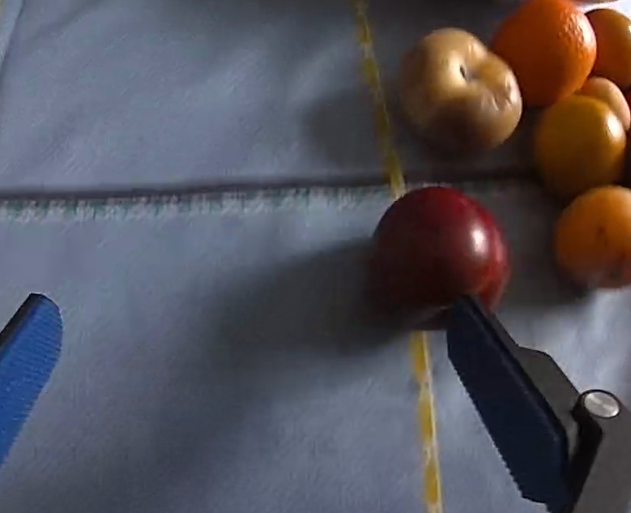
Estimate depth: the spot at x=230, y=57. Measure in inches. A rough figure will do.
7 in
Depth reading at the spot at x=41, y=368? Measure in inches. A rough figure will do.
4 in
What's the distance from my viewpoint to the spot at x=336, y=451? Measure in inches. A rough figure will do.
5 in
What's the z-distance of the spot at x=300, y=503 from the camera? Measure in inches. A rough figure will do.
5 in
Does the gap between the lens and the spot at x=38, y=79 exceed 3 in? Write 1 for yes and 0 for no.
1
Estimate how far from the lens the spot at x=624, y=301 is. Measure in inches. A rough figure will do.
7 in
